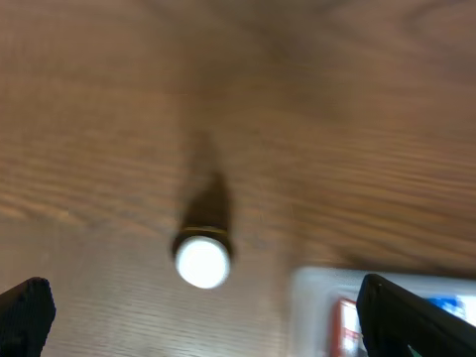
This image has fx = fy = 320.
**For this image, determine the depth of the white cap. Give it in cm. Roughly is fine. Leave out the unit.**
20

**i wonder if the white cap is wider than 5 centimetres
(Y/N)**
N.

